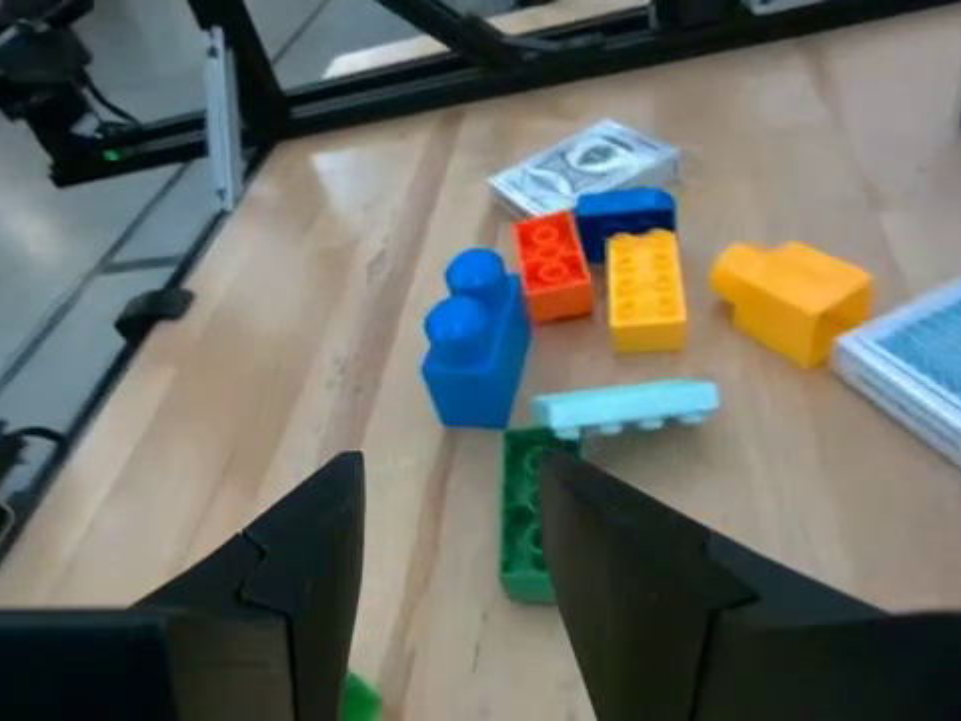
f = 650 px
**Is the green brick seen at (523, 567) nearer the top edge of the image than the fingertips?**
no

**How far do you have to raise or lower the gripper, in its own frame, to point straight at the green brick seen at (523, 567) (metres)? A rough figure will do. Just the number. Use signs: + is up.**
-0.09

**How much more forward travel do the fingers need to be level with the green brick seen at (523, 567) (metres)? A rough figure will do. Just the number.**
0.09

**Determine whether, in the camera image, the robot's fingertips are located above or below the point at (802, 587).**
above

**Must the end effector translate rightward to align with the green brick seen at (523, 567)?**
yes

